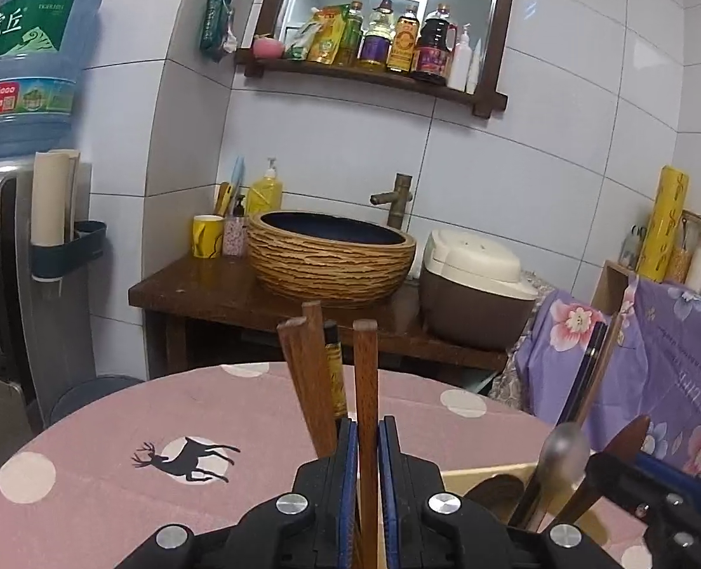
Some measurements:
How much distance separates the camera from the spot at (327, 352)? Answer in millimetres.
149 millimetres
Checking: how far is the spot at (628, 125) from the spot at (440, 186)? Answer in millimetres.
727 millimetres
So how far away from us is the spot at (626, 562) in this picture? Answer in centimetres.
25.2 centimetres
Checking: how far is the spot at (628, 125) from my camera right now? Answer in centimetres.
99.3 centimetres
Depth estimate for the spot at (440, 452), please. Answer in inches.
16.5 inches
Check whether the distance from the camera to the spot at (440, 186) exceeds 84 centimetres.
Yes
